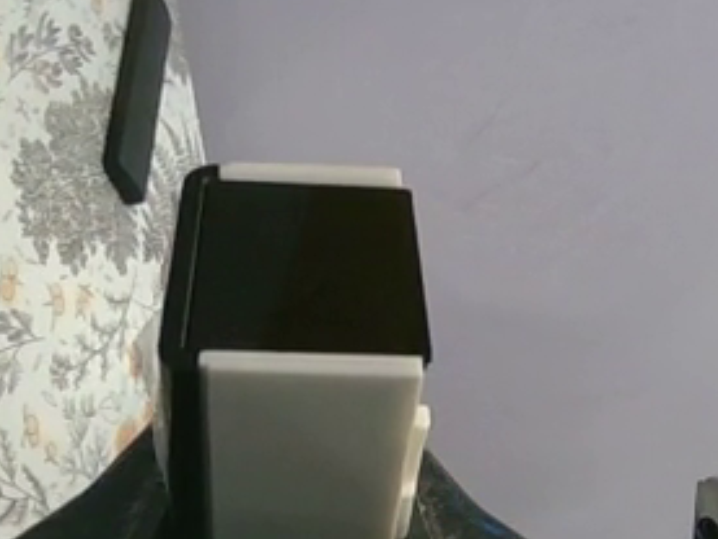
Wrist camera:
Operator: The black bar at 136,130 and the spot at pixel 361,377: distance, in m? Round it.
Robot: 0.52
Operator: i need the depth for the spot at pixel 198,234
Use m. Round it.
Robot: 0.09
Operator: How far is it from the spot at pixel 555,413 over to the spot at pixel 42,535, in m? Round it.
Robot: 0.72
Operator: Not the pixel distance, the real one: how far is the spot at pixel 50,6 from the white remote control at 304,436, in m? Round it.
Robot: 0.47
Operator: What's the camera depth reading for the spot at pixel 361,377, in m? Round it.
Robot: 0.08
